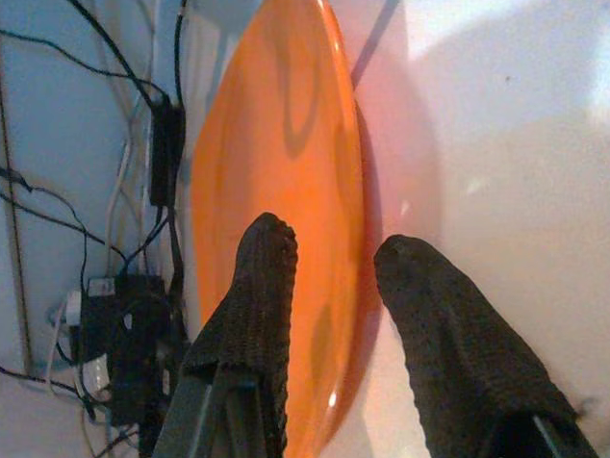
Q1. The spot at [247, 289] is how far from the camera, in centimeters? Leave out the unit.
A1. 7.3

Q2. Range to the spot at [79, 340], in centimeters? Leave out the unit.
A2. 52.5

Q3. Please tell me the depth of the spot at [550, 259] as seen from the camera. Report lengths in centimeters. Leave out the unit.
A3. 7.2

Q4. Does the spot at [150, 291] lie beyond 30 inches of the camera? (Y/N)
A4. N

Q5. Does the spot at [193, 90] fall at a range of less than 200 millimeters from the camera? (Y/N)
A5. N

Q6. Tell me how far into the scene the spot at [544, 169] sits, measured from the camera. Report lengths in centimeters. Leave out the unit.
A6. 7.5

